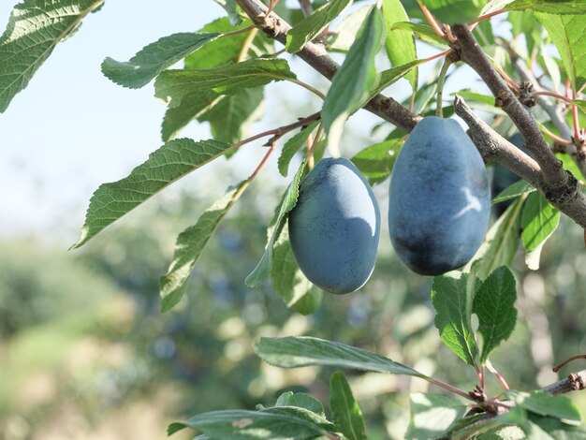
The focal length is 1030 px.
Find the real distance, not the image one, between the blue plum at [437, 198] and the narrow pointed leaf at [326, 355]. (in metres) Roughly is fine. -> 0.06 m
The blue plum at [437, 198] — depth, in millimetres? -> 322 mm
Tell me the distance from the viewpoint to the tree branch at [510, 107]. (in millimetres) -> 354 mm
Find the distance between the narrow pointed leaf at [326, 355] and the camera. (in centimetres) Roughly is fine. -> 33 cm
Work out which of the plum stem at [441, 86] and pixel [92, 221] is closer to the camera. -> the plum stem at [441, 86]
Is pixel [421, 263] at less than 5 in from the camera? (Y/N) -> N
